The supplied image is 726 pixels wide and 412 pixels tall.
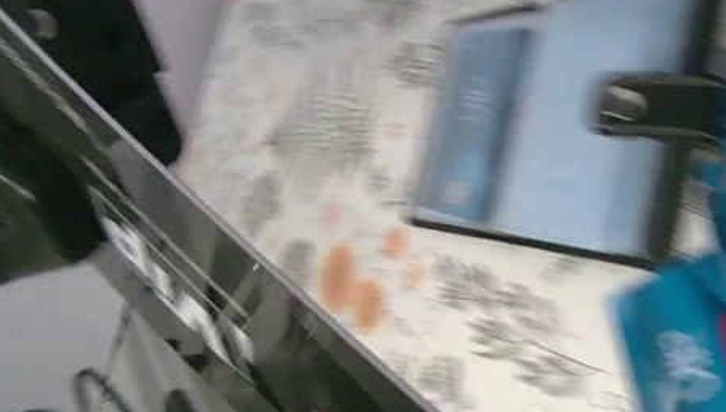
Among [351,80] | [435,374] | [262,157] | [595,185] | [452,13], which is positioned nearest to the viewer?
[595,185]

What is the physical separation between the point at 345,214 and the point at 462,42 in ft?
0.407

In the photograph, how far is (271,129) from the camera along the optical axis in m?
0.533

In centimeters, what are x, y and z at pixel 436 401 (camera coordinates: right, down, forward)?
(3.4, 8.9, 30.8)

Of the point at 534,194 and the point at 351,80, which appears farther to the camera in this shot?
the point at 351,80

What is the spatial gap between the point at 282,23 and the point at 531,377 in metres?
0.384

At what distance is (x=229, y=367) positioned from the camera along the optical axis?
0.095 meters

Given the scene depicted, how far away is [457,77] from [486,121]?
0.039 meters

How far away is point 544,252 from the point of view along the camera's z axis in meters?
0.272

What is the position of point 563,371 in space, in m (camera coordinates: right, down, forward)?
(0.076, 0.062, 0.250)

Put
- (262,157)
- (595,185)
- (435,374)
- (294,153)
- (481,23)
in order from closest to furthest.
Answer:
(595,185), (435,374), (481,23), (294,153), (262,157)

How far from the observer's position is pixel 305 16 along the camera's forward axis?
0.523 metres

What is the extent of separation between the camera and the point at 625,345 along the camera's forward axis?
0.227 meters

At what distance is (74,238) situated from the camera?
0.331 ft

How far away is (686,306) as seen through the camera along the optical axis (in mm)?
209

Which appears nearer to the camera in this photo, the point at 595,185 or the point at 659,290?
the point at 659,290

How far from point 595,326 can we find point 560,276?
0.087ft

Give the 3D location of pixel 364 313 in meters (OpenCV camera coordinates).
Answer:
(0.002, 0.058, 0.373)

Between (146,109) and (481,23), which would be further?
(481,23)

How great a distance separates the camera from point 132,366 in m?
0.711

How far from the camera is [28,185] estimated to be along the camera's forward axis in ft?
0.323

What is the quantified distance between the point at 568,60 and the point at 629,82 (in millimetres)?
68

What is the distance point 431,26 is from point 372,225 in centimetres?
11.2
